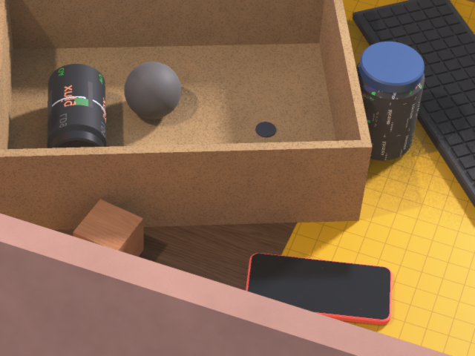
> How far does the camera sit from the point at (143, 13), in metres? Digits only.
1.65
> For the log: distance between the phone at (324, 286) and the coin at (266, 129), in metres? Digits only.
0.24
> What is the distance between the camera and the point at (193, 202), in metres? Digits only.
1.47
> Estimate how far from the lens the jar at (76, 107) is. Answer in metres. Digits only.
1.52
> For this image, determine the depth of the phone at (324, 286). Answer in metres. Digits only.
1.44
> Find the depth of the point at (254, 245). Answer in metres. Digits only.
1.49
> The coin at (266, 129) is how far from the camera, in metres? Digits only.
1.60
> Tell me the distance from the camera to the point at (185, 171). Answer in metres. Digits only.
1.44
